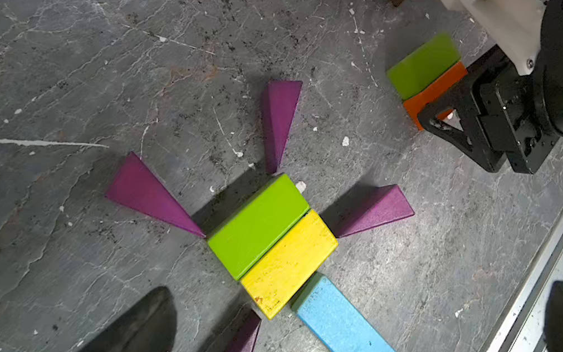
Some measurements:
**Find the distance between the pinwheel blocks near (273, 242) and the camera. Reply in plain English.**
Its depth is about 250 mm.

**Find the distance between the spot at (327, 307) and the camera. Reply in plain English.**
Its depth is about 269 mm.

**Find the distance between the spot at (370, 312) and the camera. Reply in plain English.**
Its depth is about 291 mm.

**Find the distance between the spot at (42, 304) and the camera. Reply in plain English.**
Its depth is about 251 mm.

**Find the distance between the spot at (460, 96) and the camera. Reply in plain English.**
Its depth is about 226 mm.

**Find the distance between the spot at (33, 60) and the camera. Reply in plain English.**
Its depth is about 258 mm.

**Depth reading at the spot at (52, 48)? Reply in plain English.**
I'd say 260 mm.

